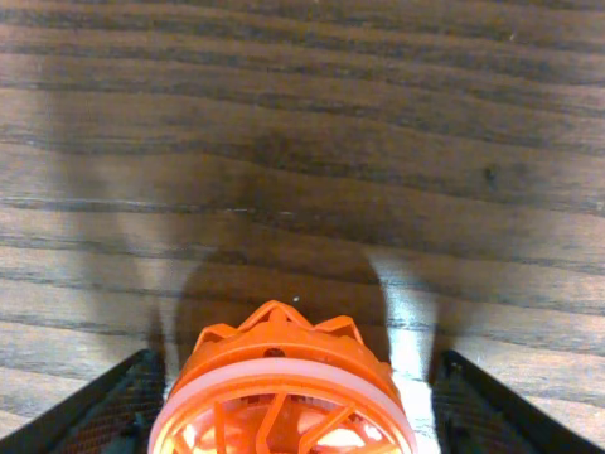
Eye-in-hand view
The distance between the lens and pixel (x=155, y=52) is 7.0 cm.
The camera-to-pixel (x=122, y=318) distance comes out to 9.1 cm.
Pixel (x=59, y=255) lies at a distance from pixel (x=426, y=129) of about 7.9 cm.
